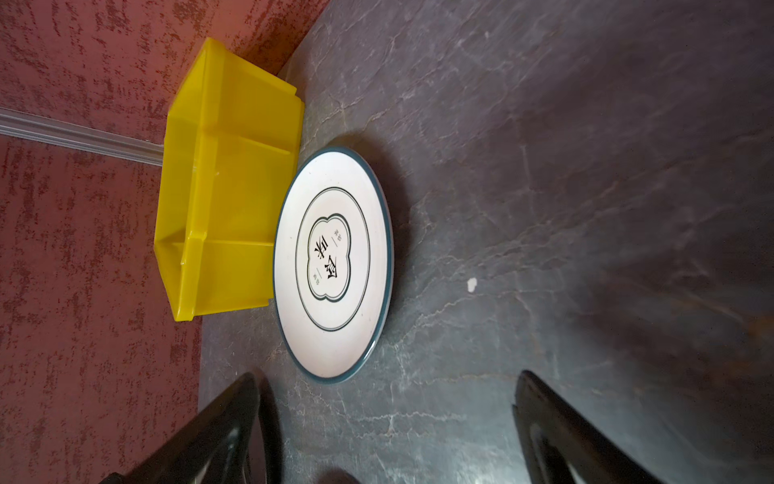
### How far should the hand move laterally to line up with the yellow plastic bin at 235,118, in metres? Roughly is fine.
Left 0.14 m.

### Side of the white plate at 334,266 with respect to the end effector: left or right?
Left.

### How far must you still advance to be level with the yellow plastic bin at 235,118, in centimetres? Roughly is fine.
22 cm.

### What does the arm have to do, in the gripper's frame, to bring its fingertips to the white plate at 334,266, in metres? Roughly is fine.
Left 0.04 m, down 0.04 m, forward 0.14 m.

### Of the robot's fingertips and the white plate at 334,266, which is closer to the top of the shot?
The white plate at 334,266.

